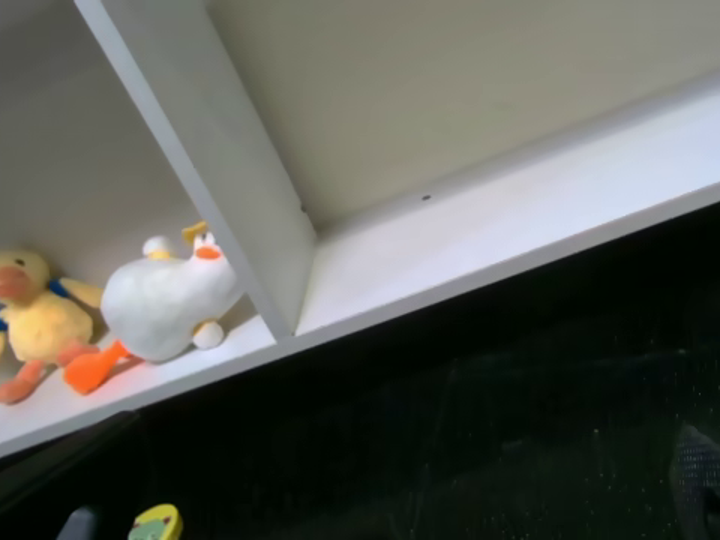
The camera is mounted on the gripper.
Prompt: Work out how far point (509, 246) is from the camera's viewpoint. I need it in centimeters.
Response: 31.3

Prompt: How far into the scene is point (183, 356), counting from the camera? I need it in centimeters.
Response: 36.8

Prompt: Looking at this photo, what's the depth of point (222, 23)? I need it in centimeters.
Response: 41.9

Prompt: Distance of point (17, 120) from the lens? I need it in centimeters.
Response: 42.5

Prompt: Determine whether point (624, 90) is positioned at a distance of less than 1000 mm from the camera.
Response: yes

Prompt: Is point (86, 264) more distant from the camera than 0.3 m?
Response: yes

